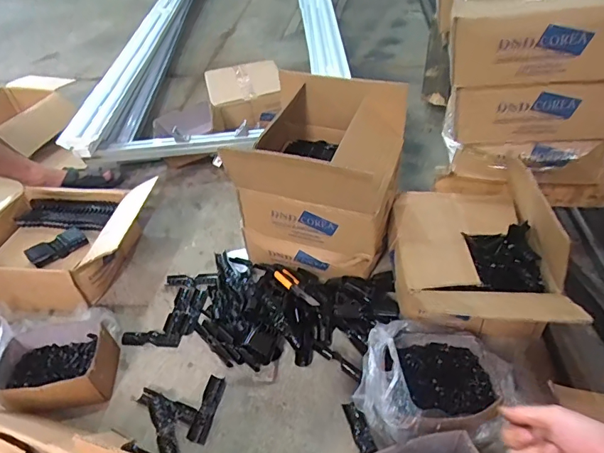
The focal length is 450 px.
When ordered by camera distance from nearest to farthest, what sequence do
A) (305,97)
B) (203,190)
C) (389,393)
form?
(389,393) < (305,97) < (203,190)

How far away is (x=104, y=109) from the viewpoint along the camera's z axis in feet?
4.686

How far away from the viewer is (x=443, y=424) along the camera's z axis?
72.1cm

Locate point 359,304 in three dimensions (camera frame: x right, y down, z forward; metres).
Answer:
(0.123, 0.169, 0.974)

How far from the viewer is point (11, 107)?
1.791 metres

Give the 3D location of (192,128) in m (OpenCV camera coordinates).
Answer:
(-0.342, -0.307, 1.409)

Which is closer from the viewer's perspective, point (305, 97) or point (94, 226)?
point (305, 97)

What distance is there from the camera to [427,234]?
99.5cm

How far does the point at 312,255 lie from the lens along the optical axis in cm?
101.3

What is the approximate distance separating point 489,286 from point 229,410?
1.808 feet

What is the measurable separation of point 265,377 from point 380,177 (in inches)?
19.44

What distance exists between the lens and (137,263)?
3.839 ft

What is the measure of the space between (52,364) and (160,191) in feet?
1.924

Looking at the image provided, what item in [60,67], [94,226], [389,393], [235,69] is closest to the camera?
[389,393]

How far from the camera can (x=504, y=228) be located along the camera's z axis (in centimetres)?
95.7

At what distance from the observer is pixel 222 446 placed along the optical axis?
2.647 ft

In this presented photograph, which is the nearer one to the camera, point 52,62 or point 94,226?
point 94,226

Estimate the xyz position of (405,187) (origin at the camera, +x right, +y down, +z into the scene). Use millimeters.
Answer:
(318, -121, 1390)

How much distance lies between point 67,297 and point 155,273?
20.0cm

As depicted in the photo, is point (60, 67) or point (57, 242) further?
point (60, 67)

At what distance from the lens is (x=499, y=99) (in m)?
0.893

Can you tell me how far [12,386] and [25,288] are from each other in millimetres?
254

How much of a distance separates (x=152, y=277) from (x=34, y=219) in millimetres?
375
